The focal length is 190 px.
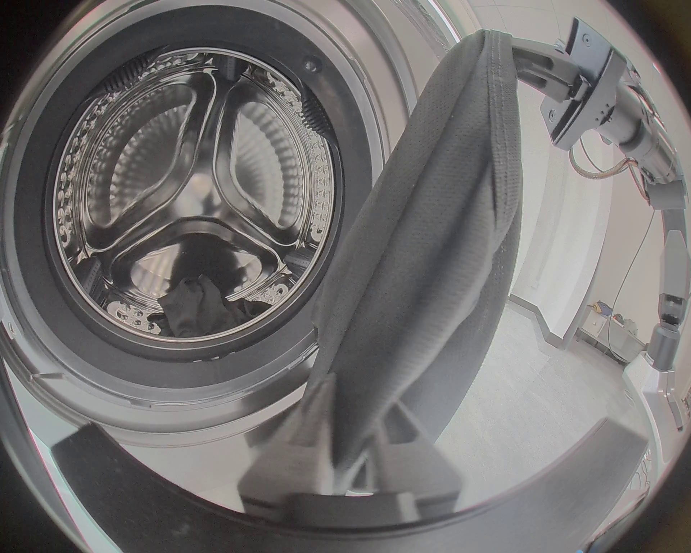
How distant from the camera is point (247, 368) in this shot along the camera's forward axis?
0.17 m

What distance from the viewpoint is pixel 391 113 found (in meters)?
0.15

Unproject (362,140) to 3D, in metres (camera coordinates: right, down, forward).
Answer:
(0.015, -0.118, 0.142)

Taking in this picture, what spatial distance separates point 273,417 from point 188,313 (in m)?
0.18

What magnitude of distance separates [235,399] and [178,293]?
17.6cm

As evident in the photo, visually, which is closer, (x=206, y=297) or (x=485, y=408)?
(x=206, y=297)

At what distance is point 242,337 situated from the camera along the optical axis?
0.683 feet

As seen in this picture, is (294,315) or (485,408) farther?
(485,408)

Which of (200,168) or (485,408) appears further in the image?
(485,408)

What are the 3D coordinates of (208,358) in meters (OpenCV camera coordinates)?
(-0.154, 0.094, 0.172)

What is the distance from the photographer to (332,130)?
0.517 ft

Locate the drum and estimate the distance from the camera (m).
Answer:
(195, 188), 0.256 m

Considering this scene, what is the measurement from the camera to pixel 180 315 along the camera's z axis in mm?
193

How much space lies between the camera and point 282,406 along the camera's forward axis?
20.0 cm

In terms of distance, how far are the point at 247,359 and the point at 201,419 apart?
82 millimetres

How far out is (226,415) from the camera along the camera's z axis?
146 millimetres

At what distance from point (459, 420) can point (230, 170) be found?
0.87 meters

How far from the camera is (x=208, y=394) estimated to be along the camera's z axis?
0.426 feet
